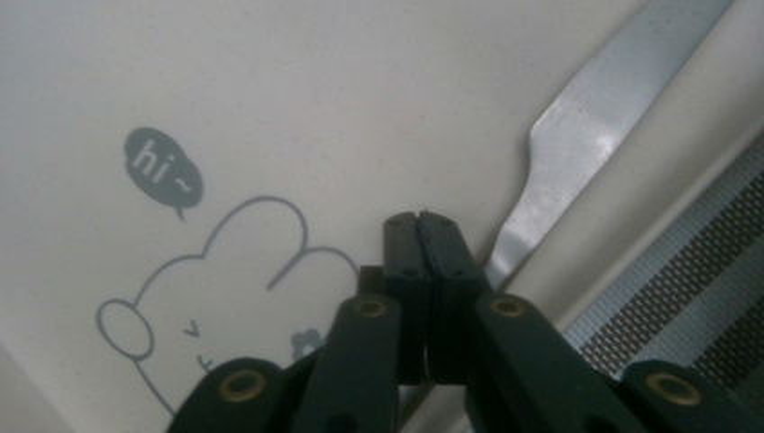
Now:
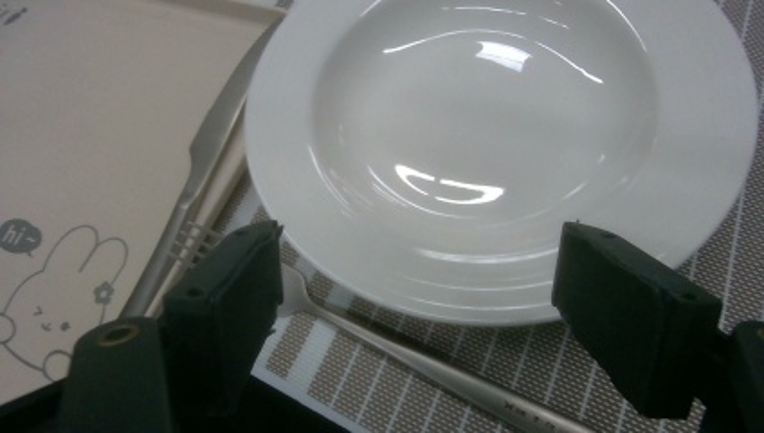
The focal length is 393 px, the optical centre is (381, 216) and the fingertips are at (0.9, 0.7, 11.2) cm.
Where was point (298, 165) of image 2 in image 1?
out of view
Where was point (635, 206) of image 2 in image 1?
out of view
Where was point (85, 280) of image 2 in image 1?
[278, 311]
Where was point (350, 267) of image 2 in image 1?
out of view
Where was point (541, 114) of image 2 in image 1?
out of view
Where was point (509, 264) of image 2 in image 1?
out of view
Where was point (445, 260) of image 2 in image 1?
out of view
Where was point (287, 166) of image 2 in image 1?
out of view
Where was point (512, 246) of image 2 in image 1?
out of view
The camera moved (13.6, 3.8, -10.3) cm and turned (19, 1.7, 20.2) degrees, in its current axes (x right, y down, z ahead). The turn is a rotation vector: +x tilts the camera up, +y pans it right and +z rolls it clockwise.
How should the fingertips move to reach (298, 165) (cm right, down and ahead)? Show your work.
Match in image 1: out of view, so can't triangulate
Estimated depth ≈ 17.5 cm
Right of the camera = (x - centre x) * depth / focal length = (298 - 381) * 17.5 / 393 = -3.7 cm
Down from the camera = (y - centre y) * depth / focal length = (165 - 216) * 17.5 / 393 = -2.3 cm
From the fingertips = (right, down, depth) - fingertips = (-3.7, -2.3, 17.5) - (0.9, 0.7, 11.2) = (-4.6, -3.0, 6.3) cm
Between the fingers? no
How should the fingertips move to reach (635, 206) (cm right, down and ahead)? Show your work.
Match in image 1: out of view, so can't triangulate
Estimated depth ≈ 14.3 cm
Right of the camera = (x - centre x) * depth / focal length = (635 - 381) * 14.3 / 393 = 9.2 cm
Down from the camera = (y - centre y) * depth / focal length = (206 - 216) * 14.3 / 393 = -0.4 cm
From the fingertips = (right, down, depth) - fingertips = (9.2, -0.4, 14.3) - (0.9, 0.7, 11.2) = (8.3, -1.1, 3.1) cm
Between the fingers? no
